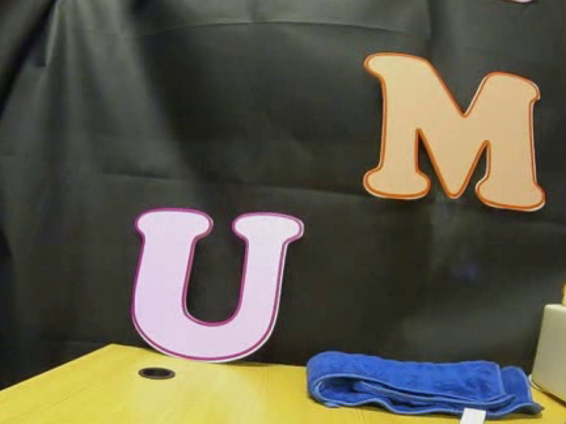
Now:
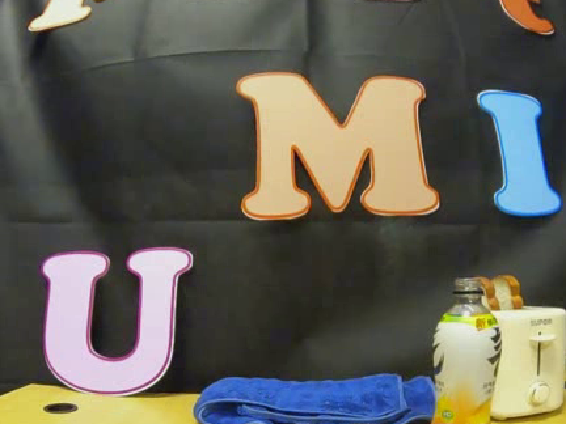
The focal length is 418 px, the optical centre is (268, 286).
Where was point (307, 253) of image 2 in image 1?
[417, 235]
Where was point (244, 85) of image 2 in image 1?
[372, 62]
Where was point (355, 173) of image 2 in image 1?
[473, 163]
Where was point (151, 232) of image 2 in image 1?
[260, 196]
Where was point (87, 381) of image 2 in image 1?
[179, 345]
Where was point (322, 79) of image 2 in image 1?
[445, 66]
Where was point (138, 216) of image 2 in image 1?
[248, 179]
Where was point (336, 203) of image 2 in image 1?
[453, 190]
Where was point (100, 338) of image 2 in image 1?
[196, 301]
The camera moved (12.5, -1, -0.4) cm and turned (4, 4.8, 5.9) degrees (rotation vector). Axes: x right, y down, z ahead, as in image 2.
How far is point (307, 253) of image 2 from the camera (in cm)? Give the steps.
Match in image 1: (417, 235)
Lens distortion: too large to triangulate
Depth by eye ≈ 70.2 cm
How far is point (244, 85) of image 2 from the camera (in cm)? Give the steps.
Match in image 1: (372, 62)
Lens distortion: too large to triangulate
Depth by eye ≈ 68.9 cm
